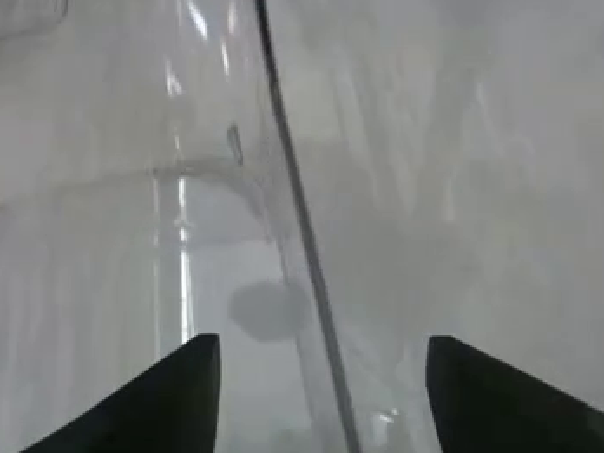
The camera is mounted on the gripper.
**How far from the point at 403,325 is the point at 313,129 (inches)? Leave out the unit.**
3.2

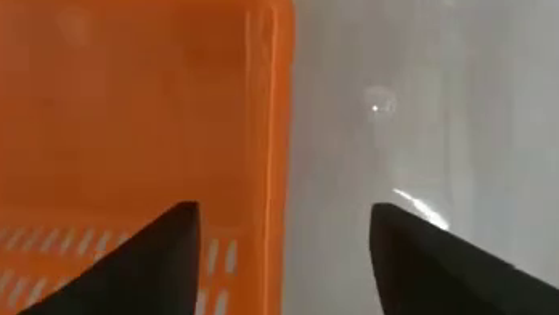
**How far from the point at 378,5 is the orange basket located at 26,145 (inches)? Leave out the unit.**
5.7

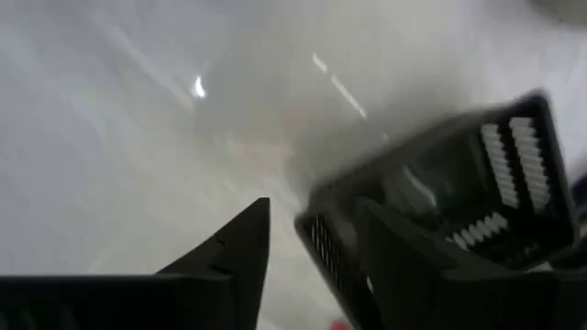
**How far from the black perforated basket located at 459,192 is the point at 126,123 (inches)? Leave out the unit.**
9.6

